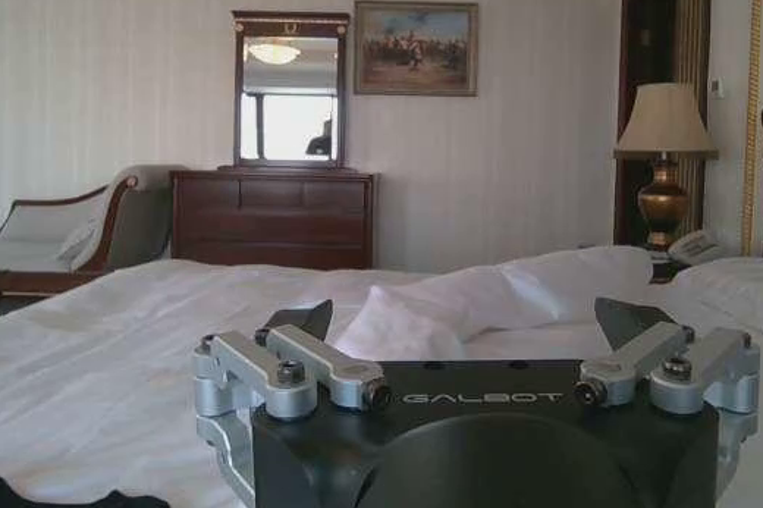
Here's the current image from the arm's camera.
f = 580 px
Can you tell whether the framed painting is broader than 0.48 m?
yep

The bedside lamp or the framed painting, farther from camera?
Looks like the framed painting.

